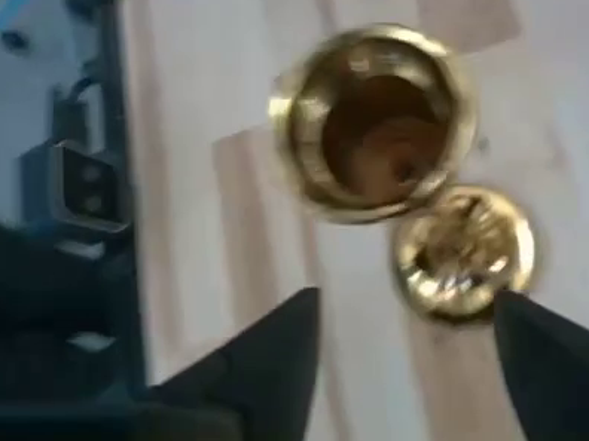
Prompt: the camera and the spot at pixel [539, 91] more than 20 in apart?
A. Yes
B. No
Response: B.

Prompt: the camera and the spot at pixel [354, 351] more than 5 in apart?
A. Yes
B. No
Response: A.

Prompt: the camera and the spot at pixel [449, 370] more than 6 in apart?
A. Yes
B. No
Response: A.

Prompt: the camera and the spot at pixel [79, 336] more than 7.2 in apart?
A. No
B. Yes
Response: B.

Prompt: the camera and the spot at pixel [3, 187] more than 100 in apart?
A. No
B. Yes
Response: A.

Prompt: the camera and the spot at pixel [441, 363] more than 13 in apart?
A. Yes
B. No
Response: B.

